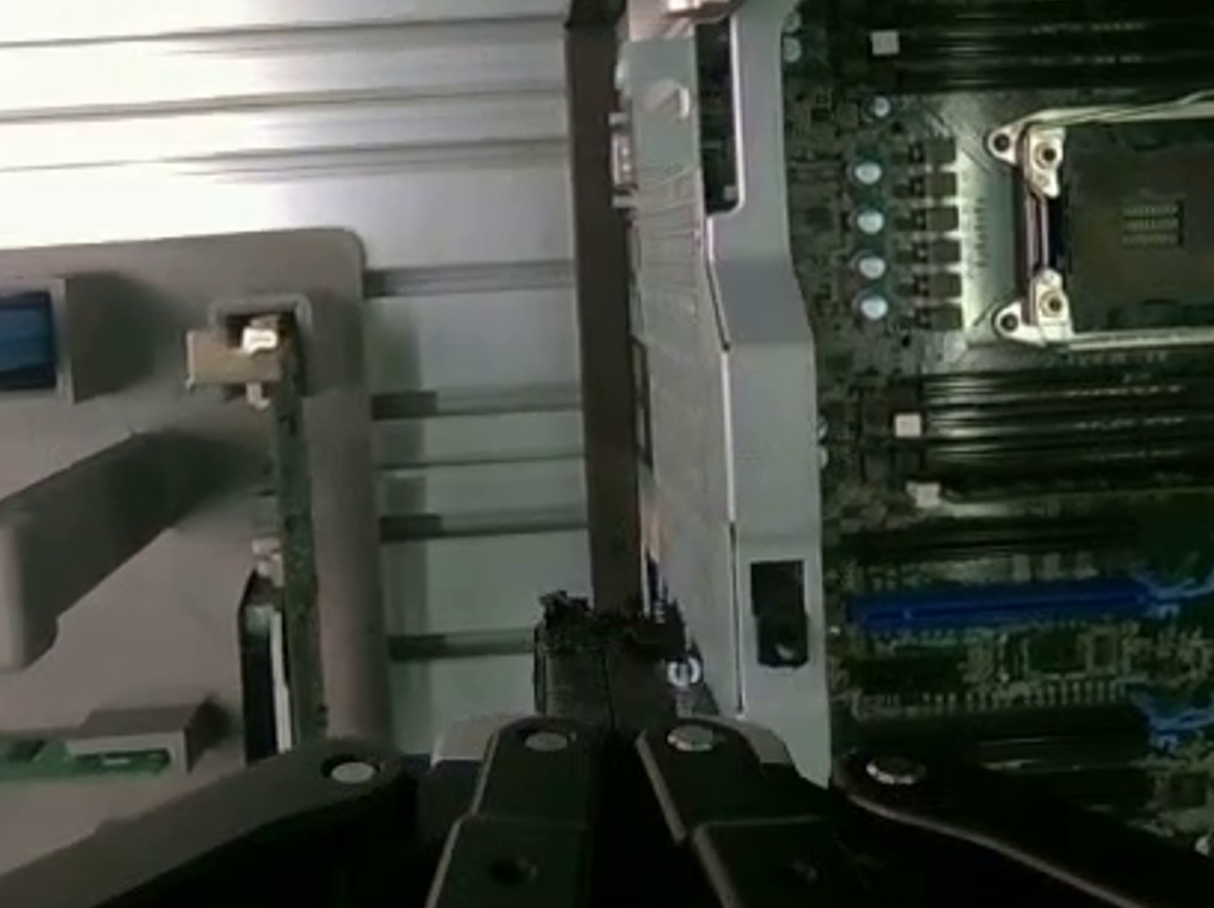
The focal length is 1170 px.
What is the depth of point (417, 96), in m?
0.376
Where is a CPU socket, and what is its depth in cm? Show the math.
Position in the image: (1150, 232)
Opposite edges: (1138, 107), (1149, 344)
Apparent size = √((1149 − 1138)² + (344 − 107)²) = 237 px
True size ≈ 7.4 cm
Distance = focal length × true size / apparent size = 1170 × 7.4 / 237 = 36.5 cm
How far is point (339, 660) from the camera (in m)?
0.376
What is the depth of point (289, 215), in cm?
37.6
